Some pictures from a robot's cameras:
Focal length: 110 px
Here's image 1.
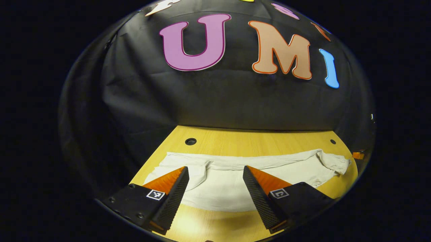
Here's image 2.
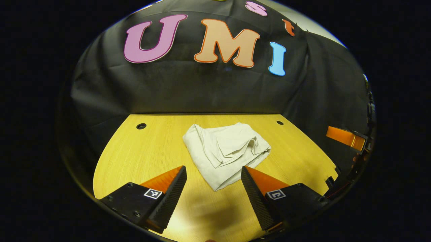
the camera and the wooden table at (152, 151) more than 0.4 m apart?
no
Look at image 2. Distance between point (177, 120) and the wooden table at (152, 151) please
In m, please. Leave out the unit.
0.215
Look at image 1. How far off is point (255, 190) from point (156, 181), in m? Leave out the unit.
0.104
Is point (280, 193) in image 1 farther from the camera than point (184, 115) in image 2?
no
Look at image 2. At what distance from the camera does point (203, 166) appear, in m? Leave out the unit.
0.271
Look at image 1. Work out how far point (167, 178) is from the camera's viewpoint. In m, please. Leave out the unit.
0.098
